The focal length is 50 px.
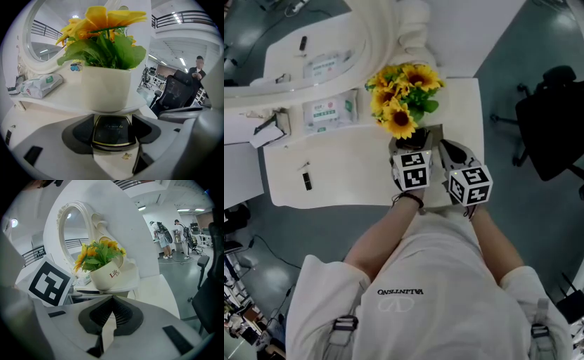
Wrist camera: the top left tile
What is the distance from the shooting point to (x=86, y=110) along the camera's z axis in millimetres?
95

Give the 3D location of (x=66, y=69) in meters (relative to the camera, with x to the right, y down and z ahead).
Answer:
(-0.168, -0.075, 0.148)

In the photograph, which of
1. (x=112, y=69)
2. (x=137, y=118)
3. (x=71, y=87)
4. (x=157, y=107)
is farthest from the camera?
(x=157, y=107)

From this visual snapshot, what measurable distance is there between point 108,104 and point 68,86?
170 millimetres

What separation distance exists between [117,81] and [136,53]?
3.11 inches

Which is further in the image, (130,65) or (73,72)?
(73,72)

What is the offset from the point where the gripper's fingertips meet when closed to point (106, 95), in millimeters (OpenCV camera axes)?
(-16, -44, -34)

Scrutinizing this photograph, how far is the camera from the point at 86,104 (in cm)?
9.0

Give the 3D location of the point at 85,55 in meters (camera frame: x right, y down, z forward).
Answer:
(-0.043, -0.052, 0.067)

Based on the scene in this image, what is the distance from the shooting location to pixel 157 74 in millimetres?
4024

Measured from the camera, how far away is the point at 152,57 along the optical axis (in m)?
3.477

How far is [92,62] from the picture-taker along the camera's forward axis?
0.253 ft

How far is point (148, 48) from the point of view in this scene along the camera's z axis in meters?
0.210

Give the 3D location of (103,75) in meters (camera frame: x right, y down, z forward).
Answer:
(-0.011, -0.018, 0.065)

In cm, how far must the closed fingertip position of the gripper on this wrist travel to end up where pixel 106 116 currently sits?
2.2

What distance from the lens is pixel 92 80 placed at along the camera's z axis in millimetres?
69

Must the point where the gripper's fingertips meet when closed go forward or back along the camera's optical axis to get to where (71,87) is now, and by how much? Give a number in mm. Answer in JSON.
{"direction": "forward", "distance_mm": 43}

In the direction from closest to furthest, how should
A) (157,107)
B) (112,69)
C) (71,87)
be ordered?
(112,69), (71,87), (157,107)

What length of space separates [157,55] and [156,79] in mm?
2048

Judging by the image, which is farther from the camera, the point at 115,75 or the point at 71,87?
the point at 71,87

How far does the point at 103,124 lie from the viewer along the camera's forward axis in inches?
3.69

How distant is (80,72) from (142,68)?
307mm

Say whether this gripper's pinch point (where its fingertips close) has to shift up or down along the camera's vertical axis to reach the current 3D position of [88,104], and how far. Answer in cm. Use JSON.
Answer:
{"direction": "up", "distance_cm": 2.7}

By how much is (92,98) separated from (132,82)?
26.3cm

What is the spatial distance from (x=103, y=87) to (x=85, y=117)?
5.9cm

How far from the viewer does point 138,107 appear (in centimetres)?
12.8

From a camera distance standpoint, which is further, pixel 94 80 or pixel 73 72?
pixel 73 72
